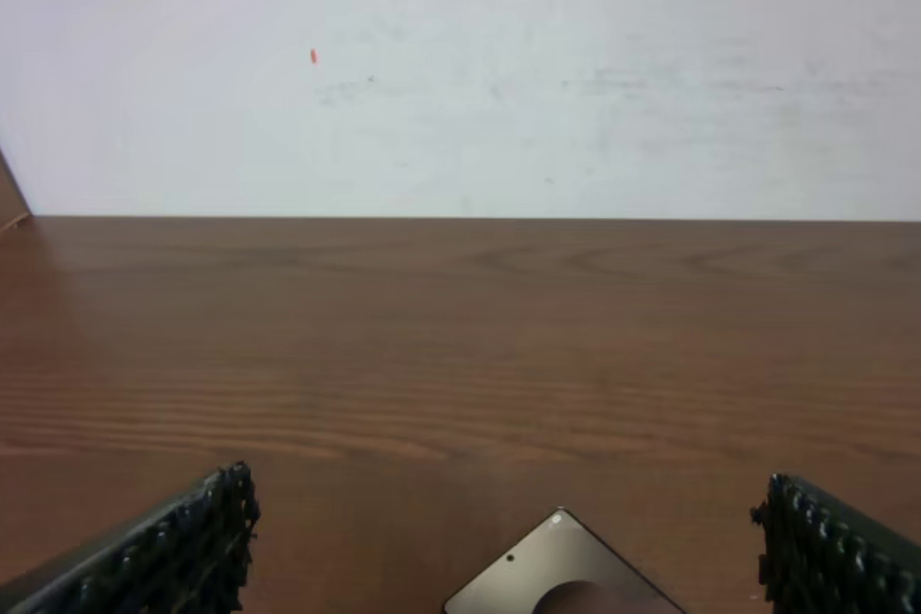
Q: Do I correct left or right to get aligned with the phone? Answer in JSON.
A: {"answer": "right"}
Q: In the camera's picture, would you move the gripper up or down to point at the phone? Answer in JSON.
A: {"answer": "down"}
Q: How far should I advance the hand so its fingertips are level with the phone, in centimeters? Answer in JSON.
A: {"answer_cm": 10}
